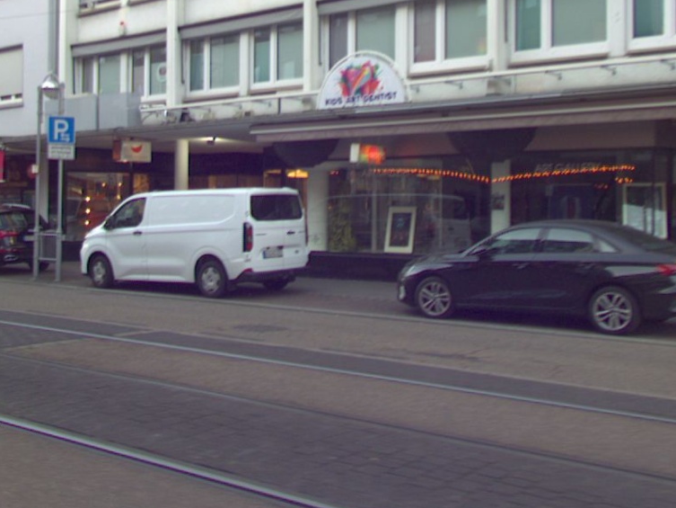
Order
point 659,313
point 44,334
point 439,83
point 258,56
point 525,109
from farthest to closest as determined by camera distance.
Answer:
point 258,56 → point 439,83 → point 525,109 → point 659,313 → point 44,334

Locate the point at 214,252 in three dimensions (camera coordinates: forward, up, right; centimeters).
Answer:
(1596, 3, -223)

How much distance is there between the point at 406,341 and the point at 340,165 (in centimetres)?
941

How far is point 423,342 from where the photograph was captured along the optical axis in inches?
435

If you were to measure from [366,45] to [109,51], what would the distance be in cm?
844

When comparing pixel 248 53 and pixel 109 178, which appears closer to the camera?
pixel 248 53

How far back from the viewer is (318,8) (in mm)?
19861

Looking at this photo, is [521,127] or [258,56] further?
[258,56]

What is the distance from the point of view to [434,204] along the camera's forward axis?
80.7 ft

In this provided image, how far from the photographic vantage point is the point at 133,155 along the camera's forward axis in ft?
73.0

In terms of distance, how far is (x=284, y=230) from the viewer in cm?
1627

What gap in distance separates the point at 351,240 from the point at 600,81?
6228 mm

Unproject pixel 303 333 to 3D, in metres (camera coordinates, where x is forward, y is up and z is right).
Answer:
(11.64, -0.98, -0.46)

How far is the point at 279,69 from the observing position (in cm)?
2098

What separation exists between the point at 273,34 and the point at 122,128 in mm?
4850

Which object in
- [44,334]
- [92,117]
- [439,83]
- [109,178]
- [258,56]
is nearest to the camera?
[44,334]

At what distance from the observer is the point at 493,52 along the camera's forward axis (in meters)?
17.3

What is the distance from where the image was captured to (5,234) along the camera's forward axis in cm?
2056

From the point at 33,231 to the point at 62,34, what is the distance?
699cm

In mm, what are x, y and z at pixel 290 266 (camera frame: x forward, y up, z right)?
(16396, -211, -893)

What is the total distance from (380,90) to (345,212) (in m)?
3.37

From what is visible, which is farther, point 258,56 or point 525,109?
point 258,56

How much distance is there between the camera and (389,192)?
24.4 metres
